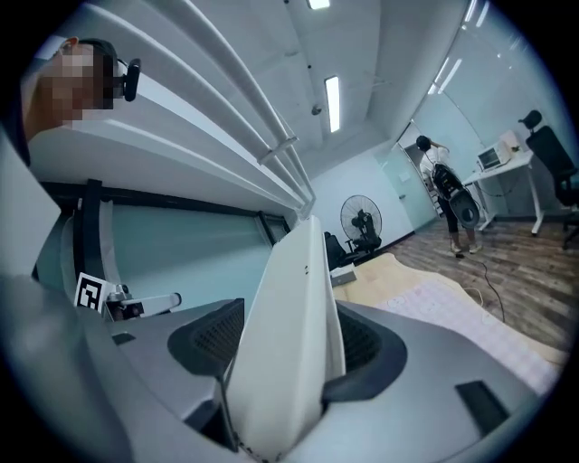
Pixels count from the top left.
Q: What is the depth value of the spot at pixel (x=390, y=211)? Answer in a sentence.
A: From where the picture was taken, the spot at pixel (x=390, y=211) is about 2.68 m away.
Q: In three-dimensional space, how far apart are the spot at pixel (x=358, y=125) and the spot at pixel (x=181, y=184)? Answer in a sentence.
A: A straight line from the spot at pixel (x=358, y=125) to the spot at pixel (x=181, y=184) would be 4.12 m long.
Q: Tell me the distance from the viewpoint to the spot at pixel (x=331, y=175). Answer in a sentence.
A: The spot at pixel (x=331, y=175) sits 3.12 m from the camera.
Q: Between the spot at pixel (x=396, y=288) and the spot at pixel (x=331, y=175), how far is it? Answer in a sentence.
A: The distance of the spot at pixel (x=331, y=175) from the spot at pixel (x=396, y=288) is about 3.14 m.
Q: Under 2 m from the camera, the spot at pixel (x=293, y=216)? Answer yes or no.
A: no
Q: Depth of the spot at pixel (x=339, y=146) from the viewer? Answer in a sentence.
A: Along the camera's viewing axis, the spot at pixel (x=339, y=146) is 3.00 m out.
